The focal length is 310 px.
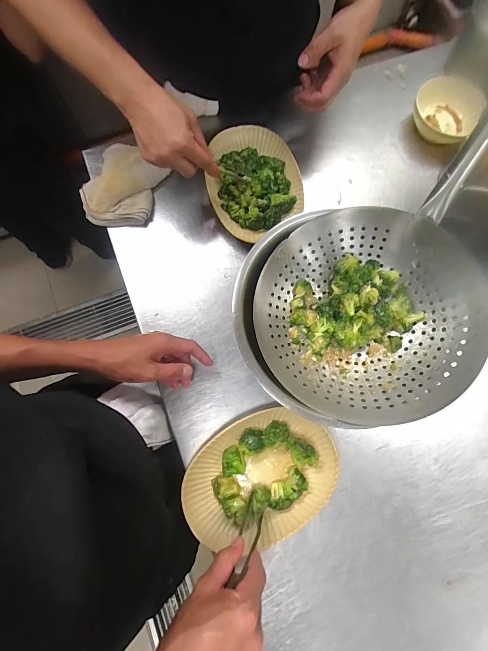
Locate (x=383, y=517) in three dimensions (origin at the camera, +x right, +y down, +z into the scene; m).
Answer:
(0.210, 0.290, 0.475)

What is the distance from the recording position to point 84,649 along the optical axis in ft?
0.59

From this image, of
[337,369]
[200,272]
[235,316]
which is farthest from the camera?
[200,272]

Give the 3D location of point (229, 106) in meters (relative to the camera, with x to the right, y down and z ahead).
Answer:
(-0.026, -0.410, 0.589)

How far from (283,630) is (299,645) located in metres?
0.03

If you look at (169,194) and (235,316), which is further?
(169,194)

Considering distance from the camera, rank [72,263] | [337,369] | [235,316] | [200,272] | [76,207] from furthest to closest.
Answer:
1. [72,263]
2. [76,207]
3. [200,272]
4. [337,369]
5. [235,316]

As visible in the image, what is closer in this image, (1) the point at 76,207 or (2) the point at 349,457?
(2) the point at 349,457

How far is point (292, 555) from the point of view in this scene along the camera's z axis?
0.46 meters

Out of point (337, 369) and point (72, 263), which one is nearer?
point (337, 369)

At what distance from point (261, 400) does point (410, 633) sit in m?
0.38

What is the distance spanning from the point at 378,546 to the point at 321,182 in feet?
2.03

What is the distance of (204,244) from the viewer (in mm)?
569

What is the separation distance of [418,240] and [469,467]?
36.2 cm

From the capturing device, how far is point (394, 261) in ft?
1.54

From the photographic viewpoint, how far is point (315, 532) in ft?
1.53

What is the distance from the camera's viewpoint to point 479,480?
1.594 ft

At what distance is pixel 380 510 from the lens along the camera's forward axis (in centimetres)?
47.6

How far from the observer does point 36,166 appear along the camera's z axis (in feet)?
2.92

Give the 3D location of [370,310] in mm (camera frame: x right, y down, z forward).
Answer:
(184, -22, 458)

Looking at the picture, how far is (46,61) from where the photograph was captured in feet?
1.69

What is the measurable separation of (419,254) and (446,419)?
0.870ft

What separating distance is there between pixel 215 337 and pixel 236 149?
332 mm
